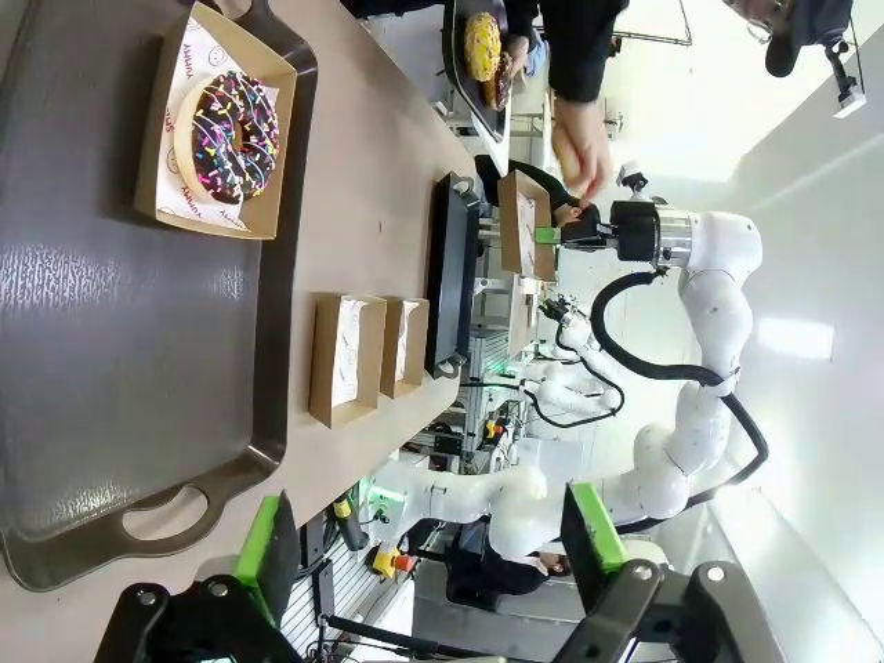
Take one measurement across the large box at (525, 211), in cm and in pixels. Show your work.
Real size ≈ 13.9 cm
Opposite edges: (523, 174), (529, 277)
Size in pixels = √((529 - 523)² + (277 - 174)²) = 103 px
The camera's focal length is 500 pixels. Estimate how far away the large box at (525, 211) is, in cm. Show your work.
Distance = focal length × real size / size in pixels = 500 × 13.9 / 103 = 67.5 cm
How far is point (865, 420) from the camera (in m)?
1.94
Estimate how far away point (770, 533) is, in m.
2.68
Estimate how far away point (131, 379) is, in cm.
28.3
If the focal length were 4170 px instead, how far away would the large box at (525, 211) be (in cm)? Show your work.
Distance = focal length × real size / size in pixels = 4170 × 13.9 / 103 = 562.7 cm
